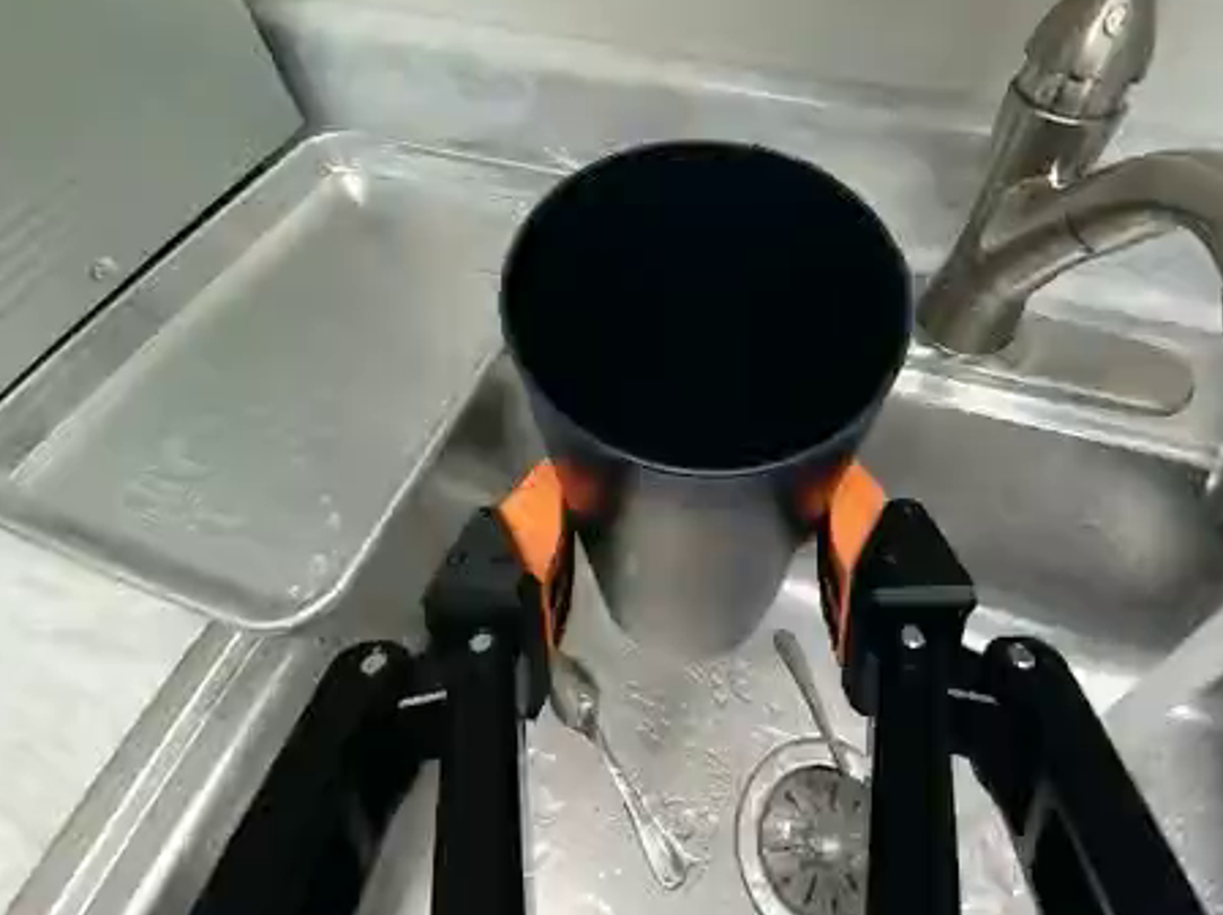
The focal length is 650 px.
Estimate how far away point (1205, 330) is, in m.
0.405
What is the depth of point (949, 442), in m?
0.391
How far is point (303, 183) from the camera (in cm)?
47.4
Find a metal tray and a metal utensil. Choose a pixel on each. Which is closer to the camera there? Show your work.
Metal tray: pixel (213, 445), depth ≈ 34.8 cm
Metal utensil: pixel (570, 682), depth ≈ 46.4 cm
Depths: 34.8 < 46.4
Closer: metal tray
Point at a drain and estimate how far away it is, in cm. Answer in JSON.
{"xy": [802, 812], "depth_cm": 43.2}
